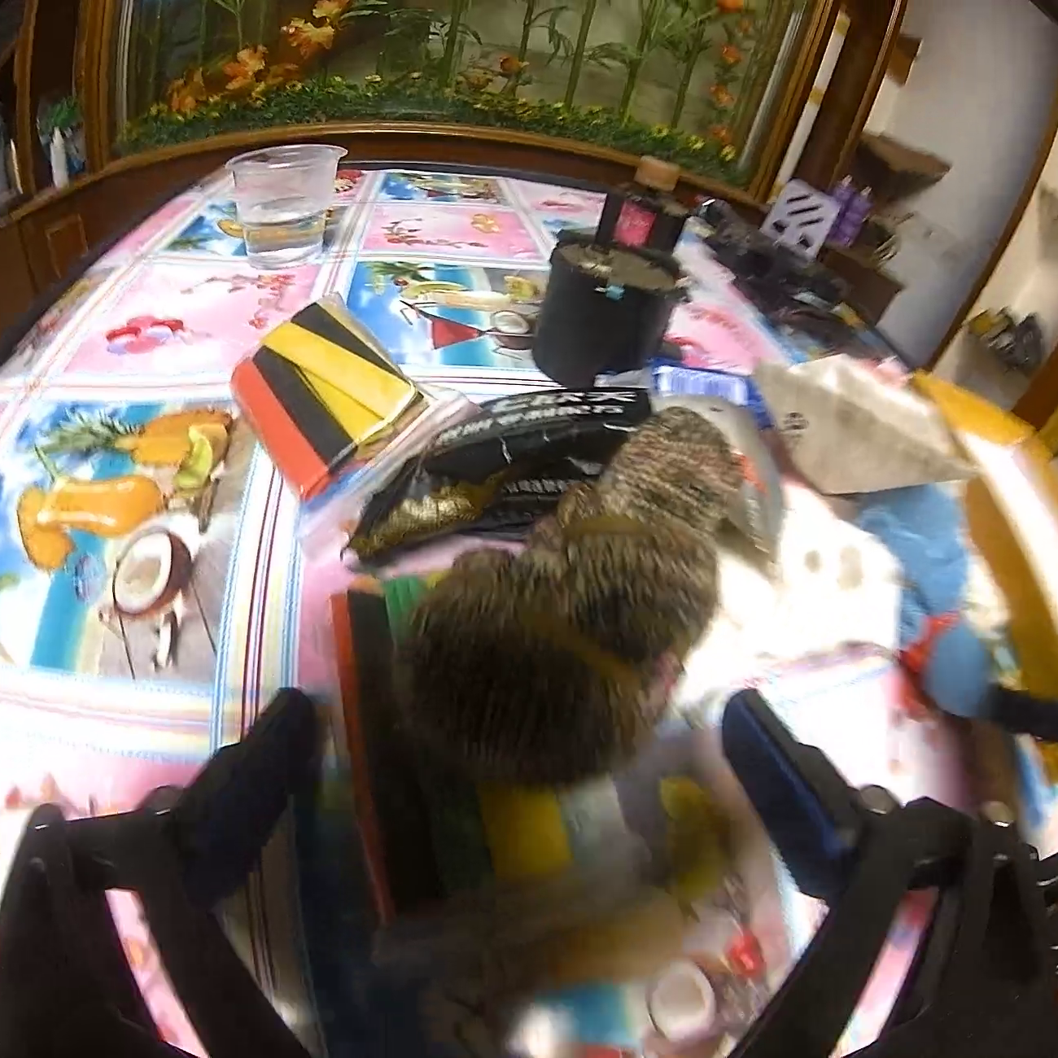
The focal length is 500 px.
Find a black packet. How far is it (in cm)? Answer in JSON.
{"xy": [496, 472], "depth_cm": 13.0}
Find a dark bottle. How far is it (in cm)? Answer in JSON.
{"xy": [641, 211], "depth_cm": 32.9}
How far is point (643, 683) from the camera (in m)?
0.082
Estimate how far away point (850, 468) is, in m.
0.128
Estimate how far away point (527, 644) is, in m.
0.077
